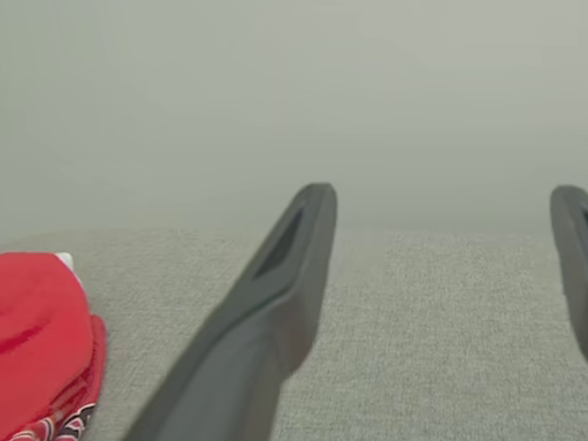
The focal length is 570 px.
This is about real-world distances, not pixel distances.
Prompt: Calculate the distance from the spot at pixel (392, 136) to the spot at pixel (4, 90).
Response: Around 48 centimeters.

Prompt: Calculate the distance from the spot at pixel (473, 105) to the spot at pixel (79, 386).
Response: Around 49 centimeters.

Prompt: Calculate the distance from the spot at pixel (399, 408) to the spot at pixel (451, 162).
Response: Around 45 centimeters.

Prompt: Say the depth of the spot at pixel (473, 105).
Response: Around 63 centimeters.

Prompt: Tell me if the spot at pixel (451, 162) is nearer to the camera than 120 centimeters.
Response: Yes.

